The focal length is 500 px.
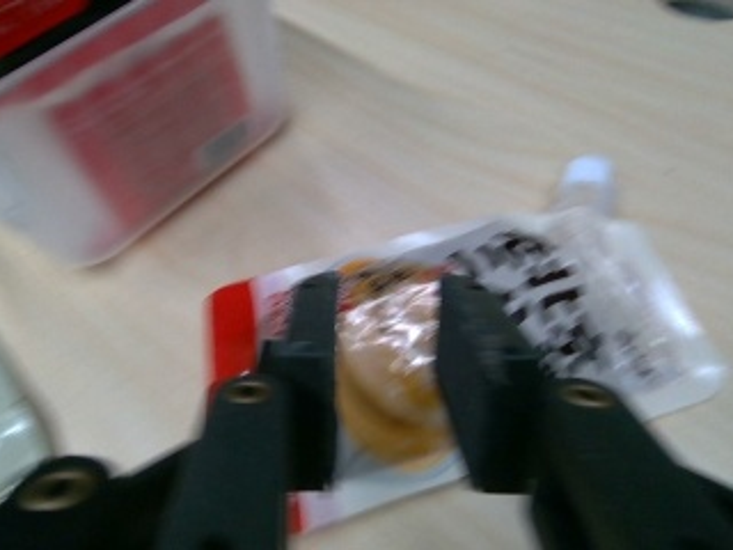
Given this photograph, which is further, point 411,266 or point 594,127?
point 594,127

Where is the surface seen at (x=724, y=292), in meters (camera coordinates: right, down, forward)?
(0.128, 0.006, 0.185)

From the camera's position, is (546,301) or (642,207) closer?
(546,301)

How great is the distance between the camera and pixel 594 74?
24.9 cm

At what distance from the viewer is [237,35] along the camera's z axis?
188 mm

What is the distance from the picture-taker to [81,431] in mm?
176

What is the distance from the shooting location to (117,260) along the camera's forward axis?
215 millimetres

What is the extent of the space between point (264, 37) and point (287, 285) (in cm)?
10.1

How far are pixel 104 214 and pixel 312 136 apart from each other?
0.10m

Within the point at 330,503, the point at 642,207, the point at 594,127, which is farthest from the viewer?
the point at 594,127

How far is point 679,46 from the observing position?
9.98 inches

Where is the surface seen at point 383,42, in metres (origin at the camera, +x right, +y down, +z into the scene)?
(0.009, -0.130, 0.278)

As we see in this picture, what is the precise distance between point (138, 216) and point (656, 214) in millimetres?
212

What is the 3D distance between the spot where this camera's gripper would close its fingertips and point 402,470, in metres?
0.07

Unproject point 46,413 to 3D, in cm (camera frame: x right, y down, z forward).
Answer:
(-12.1, 5.2, 18.0)

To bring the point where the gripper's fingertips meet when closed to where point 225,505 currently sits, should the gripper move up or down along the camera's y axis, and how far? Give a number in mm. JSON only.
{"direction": "down", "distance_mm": 17}

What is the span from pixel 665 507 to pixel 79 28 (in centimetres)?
18.1

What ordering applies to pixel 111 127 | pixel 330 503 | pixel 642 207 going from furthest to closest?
pixel 642 207 > pixel 111 127 > pixel 330 503

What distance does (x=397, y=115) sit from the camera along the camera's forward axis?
0.810ft

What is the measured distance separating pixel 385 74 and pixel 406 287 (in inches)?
5.55

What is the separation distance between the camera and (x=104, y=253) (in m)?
0.20

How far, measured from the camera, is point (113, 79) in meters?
0.16

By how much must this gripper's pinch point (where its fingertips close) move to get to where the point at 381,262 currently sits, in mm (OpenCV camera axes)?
(3, -11, 83)

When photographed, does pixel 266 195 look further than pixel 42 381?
Yes

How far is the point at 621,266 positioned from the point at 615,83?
106 millimetres

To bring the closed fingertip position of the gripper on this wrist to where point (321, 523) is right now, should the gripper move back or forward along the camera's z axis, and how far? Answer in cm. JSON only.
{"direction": "forward", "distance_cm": 3.6}

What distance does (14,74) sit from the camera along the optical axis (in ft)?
0.46
